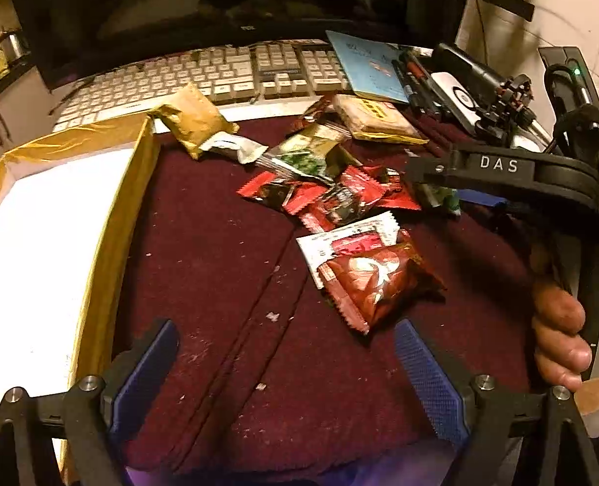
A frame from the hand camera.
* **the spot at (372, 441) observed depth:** 5.1 in
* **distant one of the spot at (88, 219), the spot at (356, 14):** the spot at (356, 14)
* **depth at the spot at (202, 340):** 6.4 in
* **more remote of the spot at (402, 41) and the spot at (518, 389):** the spot at (402, 41)
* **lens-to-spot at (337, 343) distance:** 6.5 in
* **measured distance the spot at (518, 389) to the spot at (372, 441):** 4.1 in
